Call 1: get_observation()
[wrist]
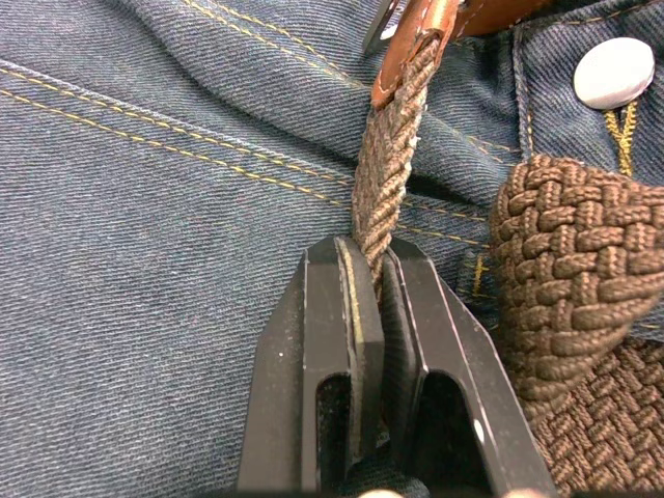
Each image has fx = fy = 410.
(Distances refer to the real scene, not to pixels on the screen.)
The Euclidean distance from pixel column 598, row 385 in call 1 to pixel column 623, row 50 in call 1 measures 85 millimetres.
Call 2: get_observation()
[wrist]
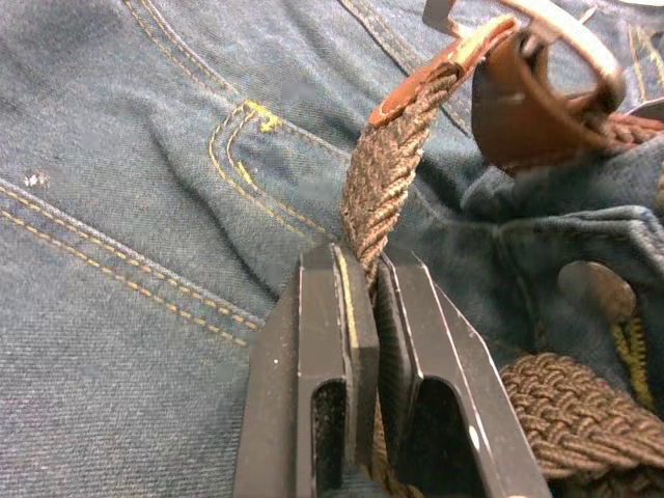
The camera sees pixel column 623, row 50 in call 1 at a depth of 105 millimetres.
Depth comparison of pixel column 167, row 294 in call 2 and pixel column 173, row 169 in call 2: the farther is pixel column 173, row 169 in call 2.
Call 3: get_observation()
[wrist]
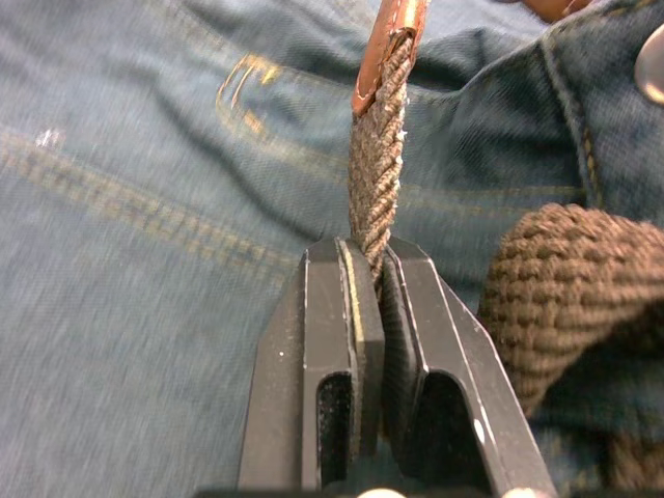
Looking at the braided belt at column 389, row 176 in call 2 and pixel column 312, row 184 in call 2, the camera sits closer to the braided belt at column 389, row 176 in call 2.
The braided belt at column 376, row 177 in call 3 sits 79 millimetres from the camera.
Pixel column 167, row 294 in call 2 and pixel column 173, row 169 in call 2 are 45 millimetres apart.
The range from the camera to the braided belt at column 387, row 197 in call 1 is 75 millimetres.
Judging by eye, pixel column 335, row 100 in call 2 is 168 millimetres from the camera.
